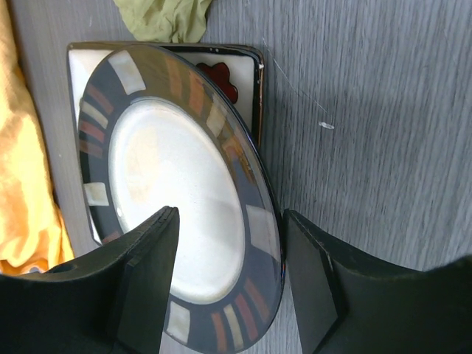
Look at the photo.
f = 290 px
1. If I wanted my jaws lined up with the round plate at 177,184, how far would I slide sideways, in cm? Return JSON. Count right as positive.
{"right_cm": -3.9}
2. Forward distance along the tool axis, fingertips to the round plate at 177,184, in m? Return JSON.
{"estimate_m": 0.049}
